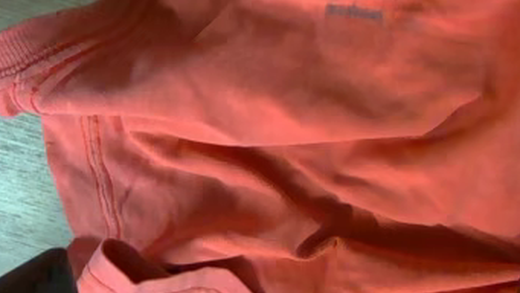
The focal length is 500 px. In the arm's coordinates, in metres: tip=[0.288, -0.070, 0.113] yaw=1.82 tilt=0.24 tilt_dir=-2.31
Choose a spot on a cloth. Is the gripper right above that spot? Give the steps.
Cloth: at (420, 61)
Going straight down, the gripper lands at: (336, 115)
Error right in the image ≈ 0.033 m
Error up in the image ≈ 0.021 m
Image right, in the arm's axes = (cos(yaw), sin(yaw)) = (cos(1.82), sin(1.82)) = (-0.247, 0.969)
Image up, in the arm's axes = (-sin(yaw), cos(yaw)) = (-0.969, -0.247)
Move = error right × image right + error up × image up = 0.033 × (-0.247, 0.969) + 0.021 × (-0.969, -0.247) = (-0.028, 0.027) m
New position = tip + move = (0.288, -0.070) + (-0.028, 0.027) = (0.260, -0.043) m
Length of the move = √((-0.028)² + 0.027²) = 0.039 m
Lined up (within 0.02 m)? 0.039 ≥ 0.02, so no
